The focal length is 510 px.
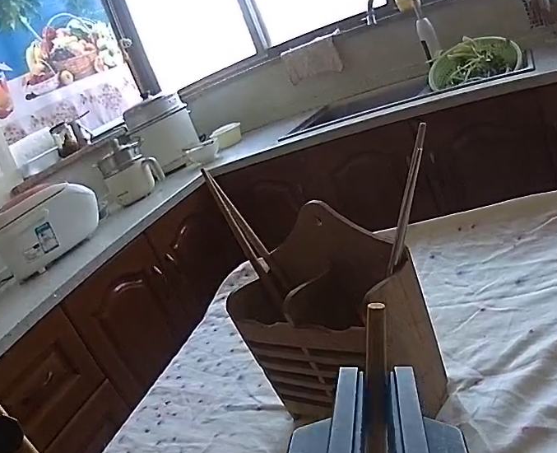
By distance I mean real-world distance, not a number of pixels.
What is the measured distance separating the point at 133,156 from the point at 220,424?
1.38 meters

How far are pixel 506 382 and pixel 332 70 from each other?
1.72m

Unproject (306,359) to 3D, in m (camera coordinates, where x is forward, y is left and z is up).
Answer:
(0.393, -0.021, -0.105)

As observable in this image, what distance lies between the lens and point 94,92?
223.3cm

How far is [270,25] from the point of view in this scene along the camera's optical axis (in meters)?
2.19

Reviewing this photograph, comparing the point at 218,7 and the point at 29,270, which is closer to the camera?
the point at 29,270

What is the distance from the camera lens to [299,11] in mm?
2095

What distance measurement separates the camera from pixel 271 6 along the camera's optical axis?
214.2 cm

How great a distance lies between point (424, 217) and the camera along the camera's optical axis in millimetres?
1452

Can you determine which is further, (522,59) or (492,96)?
(522,59)

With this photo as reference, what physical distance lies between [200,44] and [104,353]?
5.408 ft

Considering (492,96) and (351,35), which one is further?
(351,35)

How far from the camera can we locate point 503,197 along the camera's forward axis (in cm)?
131.5

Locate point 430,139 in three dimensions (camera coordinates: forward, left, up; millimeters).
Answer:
(1339, -413, 243)

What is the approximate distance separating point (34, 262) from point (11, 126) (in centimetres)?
77.2

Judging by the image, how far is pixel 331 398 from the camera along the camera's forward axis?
0.40 metres

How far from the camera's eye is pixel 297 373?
414mm

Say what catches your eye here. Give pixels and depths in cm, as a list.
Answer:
- rice cooker [48,234]: 136.6 cm
- wooden utensil holder [349,337]: 34.7 cm
